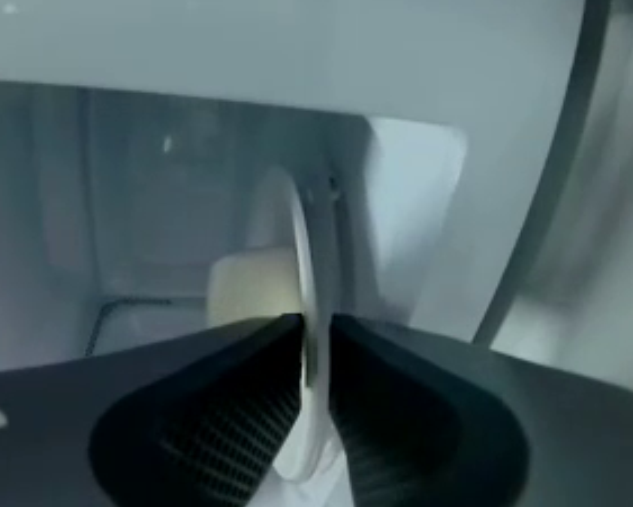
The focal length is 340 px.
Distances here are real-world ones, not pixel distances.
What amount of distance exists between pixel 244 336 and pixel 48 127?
0.892 ft

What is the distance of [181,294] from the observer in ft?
1.268

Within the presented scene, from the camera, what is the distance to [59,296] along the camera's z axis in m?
0.308

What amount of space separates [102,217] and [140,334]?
0.127 metres

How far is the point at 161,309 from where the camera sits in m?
0.373

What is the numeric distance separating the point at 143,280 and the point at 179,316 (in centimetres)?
5.5

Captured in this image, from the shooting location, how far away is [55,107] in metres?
0.227

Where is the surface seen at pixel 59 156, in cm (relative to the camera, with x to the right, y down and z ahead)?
(-22.7, -7.1, 25.2)

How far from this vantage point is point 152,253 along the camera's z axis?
1.143ft

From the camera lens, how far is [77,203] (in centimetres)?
28.9

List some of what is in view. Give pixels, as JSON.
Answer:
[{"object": "white plate", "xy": [300, 260]}]

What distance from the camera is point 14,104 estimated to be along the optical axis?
18.2cm

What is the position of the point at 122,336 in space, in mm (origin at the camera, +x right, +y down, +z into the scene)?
(-199, 95, 341)

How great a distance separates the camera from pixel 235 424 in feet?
0.292
